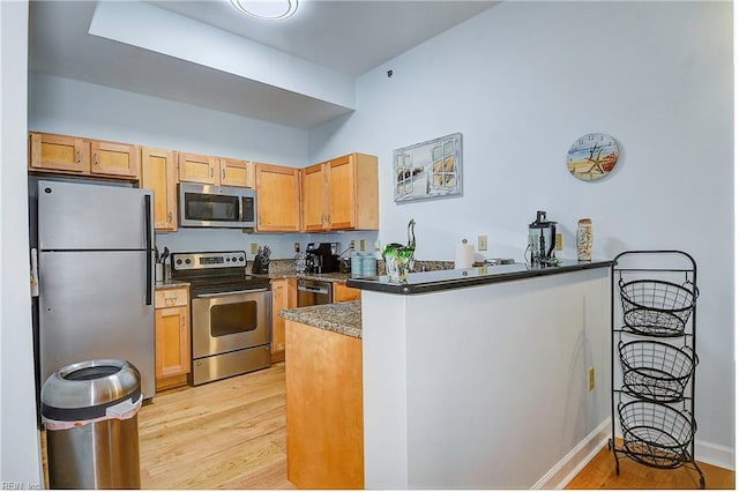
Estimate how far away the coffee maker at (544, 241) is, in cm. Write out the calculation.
Opposite edges: (543, 210), (540, 265)
Real size ≈ 33.8 cm
Size in the image = √((543 − 540)² + (265 − 210)²) = 55 px
Focal length ≈ 380 px
Distance = focal length × real size ÷ size in the image = 380 × 33.8 ÷ 55 = 233.5 cm
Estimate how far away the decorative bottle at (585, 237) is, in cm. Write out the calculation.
Opposite edges: (584, 217), (584, 261)
Real size ≈ 25.9 cm
Size in the image = 261 − 217 = 44 px
Distance = focal length × real size ÷ size in the image = 380 × 25.9 ÷ 44 = 223.7 cm
